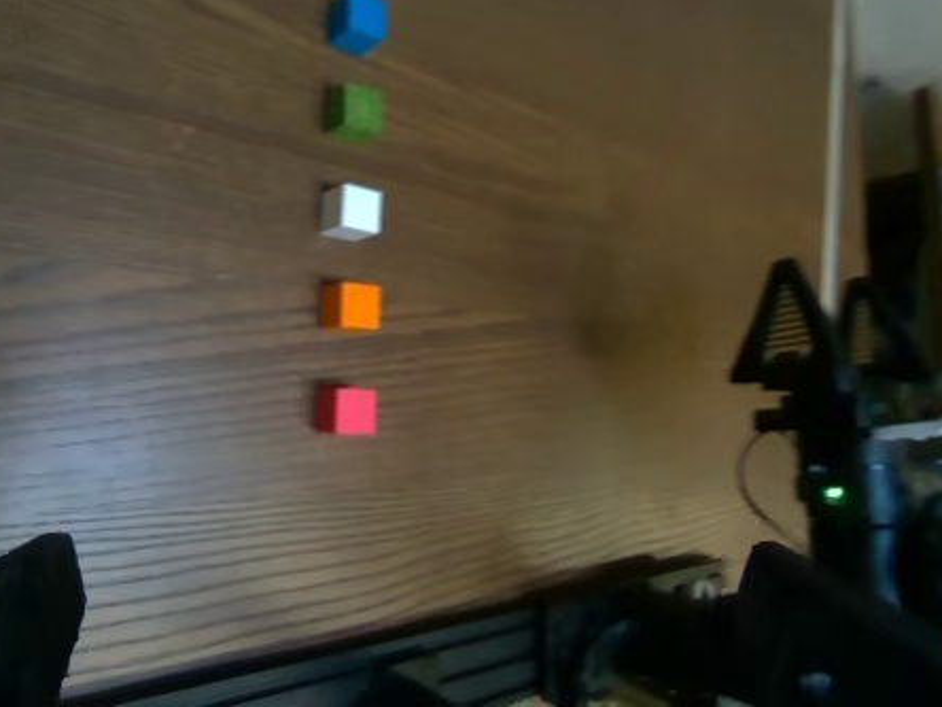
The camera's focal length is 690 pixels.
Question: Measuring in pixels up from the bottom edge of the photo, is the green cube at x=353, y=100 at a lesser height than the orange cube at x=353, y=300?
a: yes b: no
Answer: b

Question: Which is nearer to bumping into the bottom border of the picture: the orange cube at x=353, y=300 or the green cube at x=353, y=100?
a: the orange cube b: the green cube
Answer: a

